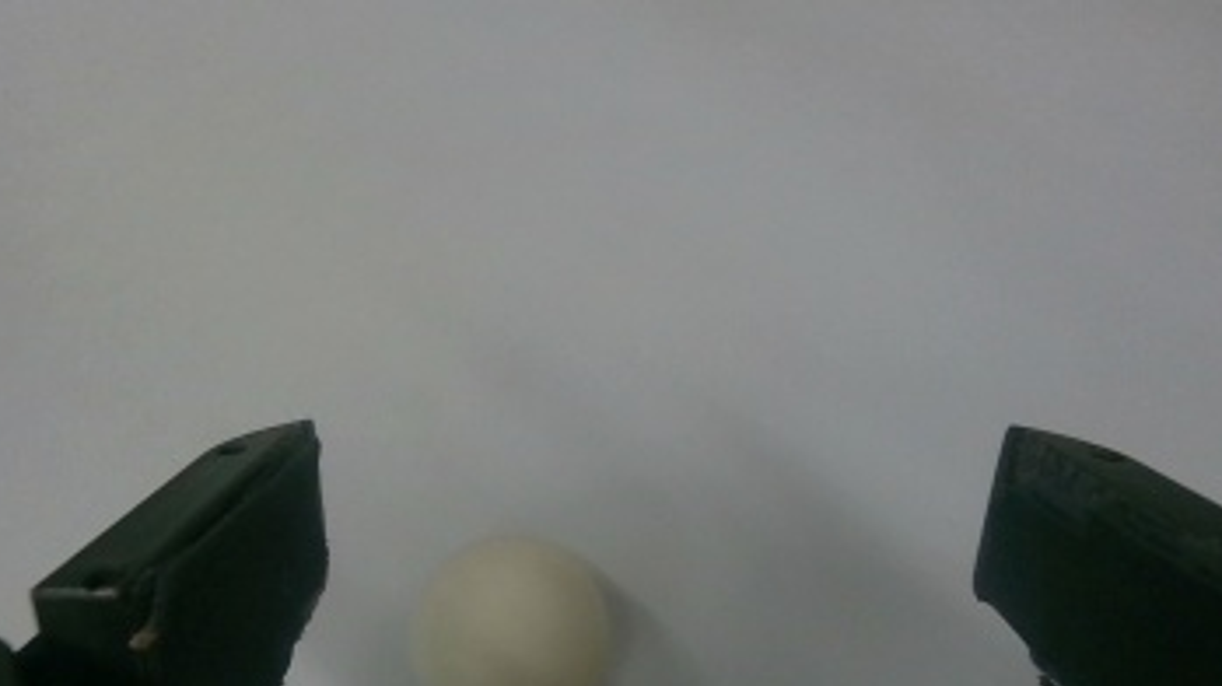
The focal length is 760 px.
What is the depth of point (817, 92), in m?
0.273
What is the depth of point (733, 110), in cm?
26.8
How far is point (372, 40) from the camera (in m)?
0.285
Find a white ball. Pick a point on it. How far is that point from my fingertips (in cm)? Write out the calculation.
Where the fingertips would meet: pixel (633, 463), depth ≈ 11.2 cm
White ball: pixel (509, 638), depth ≈ 14.3 cm
Forward = object depth − fingertip depth = 14.3 − 11.2 = 3.1 cm
Right of the fingertips ≈ -2.1 cm
Down from the fingertips ≈ 3.5 cm
Total distance = √(forward² + right² + down²) = √(3.1² + (-2.1)² + 3.5²) = 5.1 cm
